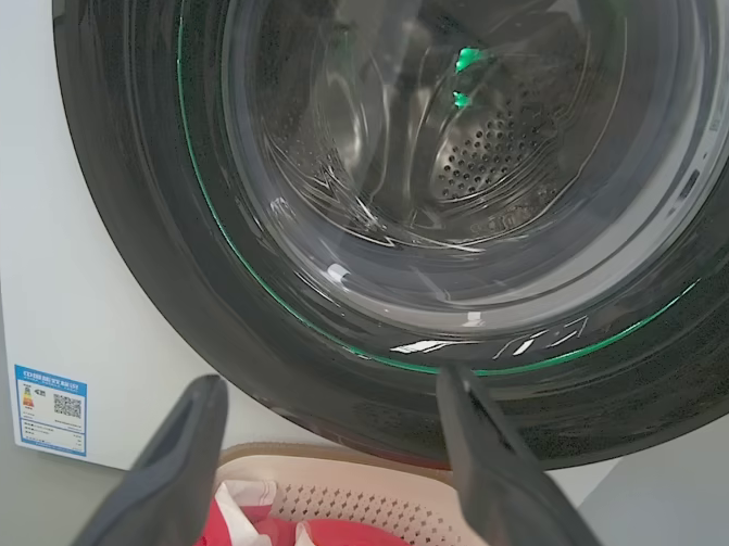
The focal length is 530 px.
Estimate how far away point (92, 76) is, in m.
0.295
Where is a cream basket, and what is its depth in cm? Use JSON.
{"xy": [336, 484], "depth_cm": 48.2}
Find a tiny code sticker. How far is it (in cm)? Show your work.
Position in the image: (51, 397)
Endpoints: (17, 409), (86, 411)
Size in the image = √((86 - 17)² + (411 - 409)²) = 69 px
True size ≈ 6.6 cm
Distance = focal length × true size / size in the image = 530 × 6.6 / 69 = 50.7 cm
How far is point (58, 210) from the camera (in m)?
0.369
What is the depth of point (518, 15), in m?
0.320
